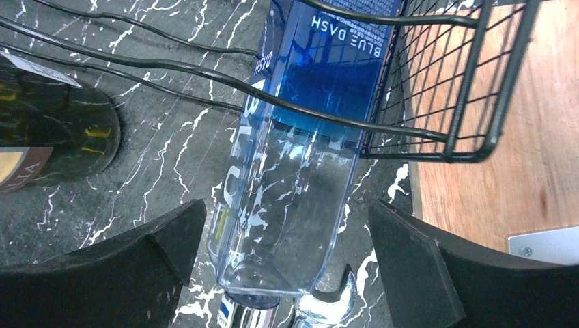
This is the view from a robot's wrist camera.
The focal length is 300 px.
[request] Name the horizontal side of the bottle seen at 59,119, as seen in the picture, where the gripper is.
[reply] Right.
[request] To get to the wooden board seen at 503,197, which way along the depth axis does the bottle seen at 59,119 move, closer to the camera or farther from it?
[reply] Farther.
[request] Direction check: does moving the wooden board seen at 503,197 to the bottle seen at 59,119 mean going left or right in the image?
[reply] Left.
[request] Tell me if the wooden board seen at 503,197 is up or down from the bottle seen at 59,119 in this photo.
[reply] Down.
